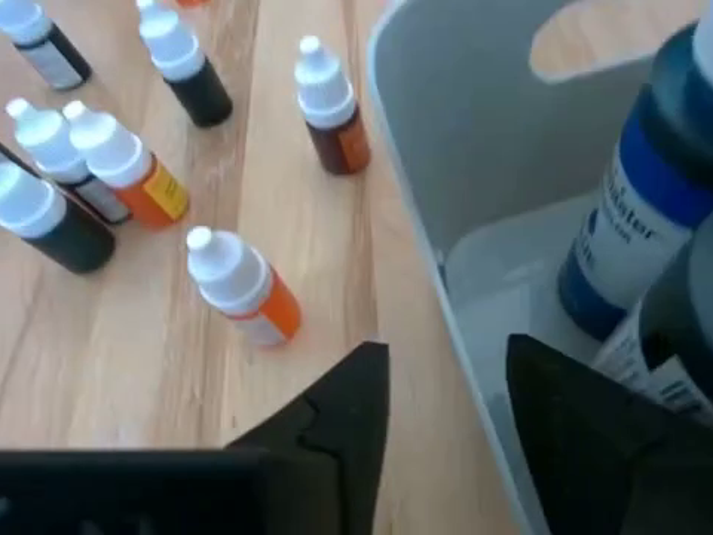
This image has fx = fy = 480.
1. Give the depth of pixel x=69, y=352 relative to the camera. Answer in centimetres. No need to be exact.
I'd say 16 cm.
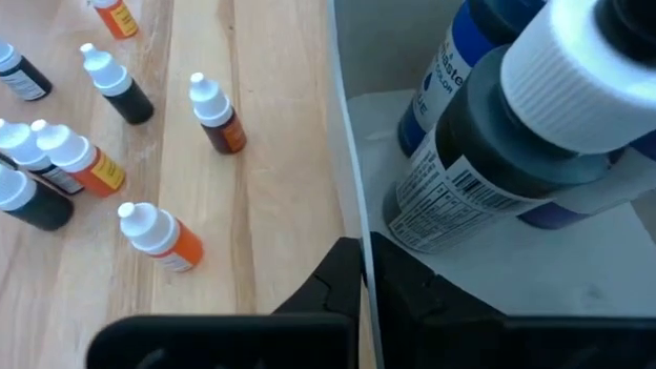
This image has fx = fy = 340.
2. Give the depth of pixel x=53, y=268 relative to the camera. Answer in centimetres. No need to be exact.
I'd say 16 cm.
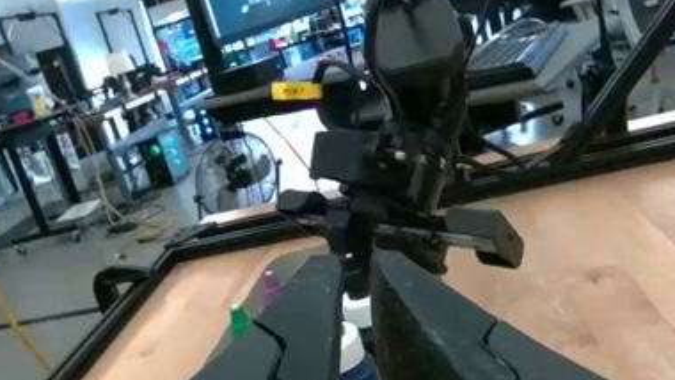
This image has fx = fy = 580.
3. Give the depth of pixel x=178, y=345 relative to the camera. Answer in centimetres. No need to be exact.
I'd say 55 cm.
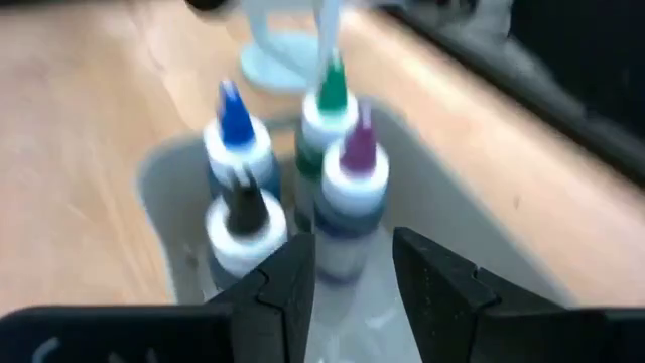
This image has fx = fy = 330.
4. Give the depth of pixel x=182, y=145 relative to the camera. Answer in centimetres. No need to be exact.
I'd say 16 cm.
